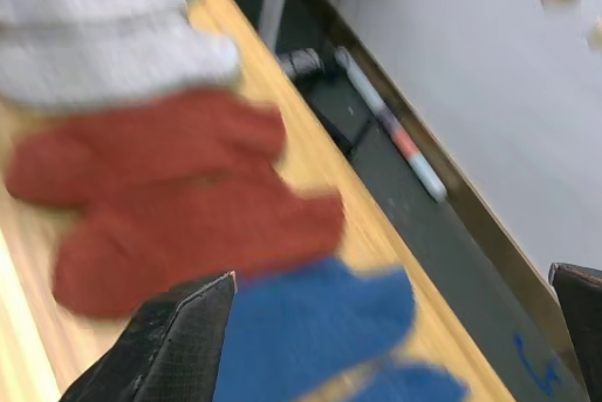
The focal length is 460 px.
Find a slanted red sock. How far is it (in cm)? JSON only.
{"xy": [94, 156], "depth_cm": 30.1}
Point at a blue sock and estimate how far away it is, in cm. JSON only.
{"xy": [317, 320], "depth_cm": 29.8}
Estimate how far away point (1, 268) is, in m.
0.252
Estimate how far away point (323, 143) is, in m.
0.397
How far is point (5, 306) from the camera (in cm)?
24.4
